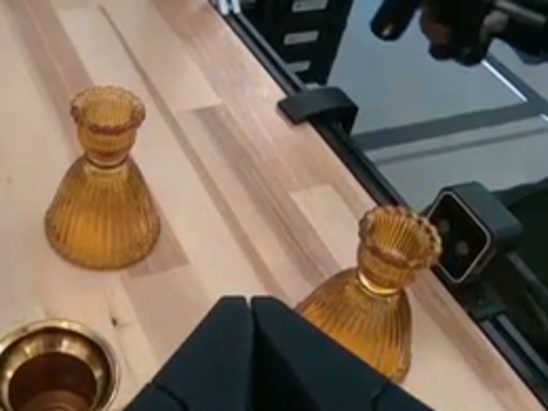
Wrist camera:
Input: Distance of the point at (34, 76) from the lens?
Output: approx. 0.552 m
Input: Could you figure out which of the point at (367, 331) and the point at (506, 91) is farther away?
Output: the point at (506, 91)
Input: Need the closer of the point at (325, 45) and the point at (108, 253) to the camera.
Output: the point at (108, 253)
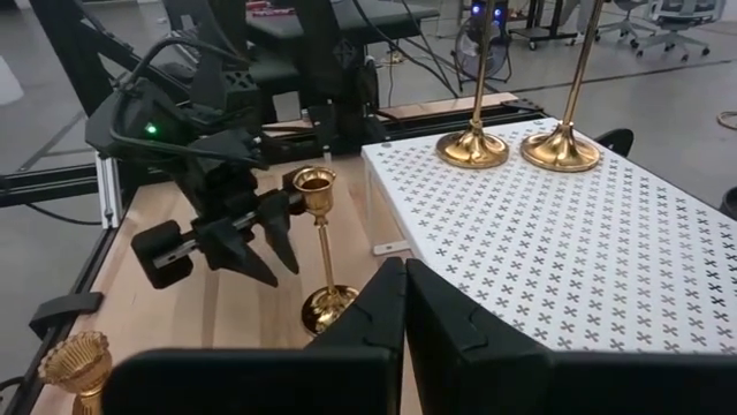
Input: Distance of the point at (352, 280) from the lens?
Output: approx. 0.412 m
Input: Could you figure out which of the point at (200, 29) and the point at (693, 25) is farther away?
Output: the point at (693, 25)
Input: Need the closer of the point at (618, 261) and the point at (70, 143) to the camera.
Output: the point at (618, 261)
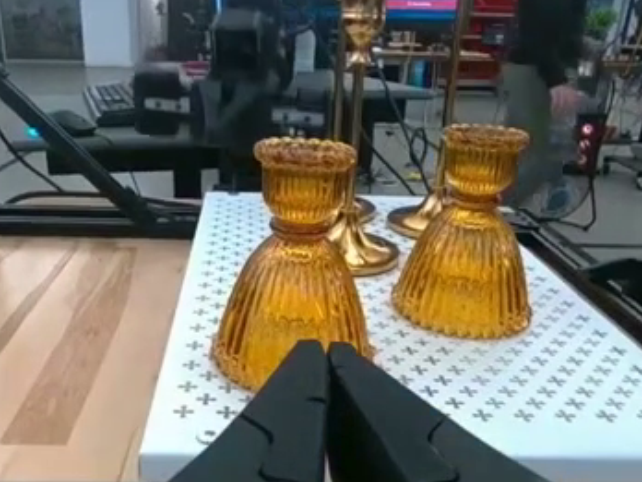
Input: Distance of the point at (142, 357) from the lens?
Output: approx. 0.497 m
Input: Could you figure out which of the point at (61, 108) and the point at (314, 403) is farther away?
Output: the point at (61, 108)
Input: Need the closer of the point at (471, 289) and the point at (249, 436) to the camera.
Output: the point at (249, 436)
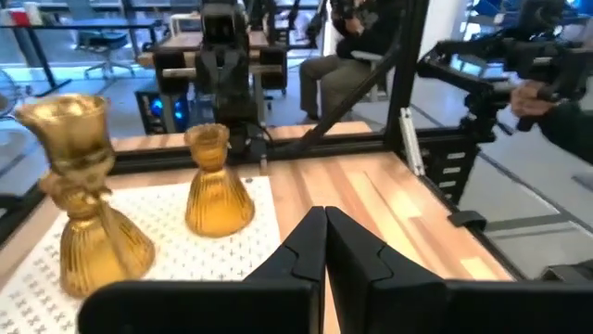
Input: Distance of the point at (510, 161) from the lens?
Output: approx. 2.676 m
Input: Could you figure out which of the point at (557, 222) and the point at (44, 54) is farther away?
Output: the point at (44, 54)
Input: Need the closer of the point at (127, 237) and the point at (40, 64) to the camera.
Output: the point at (127, 237)
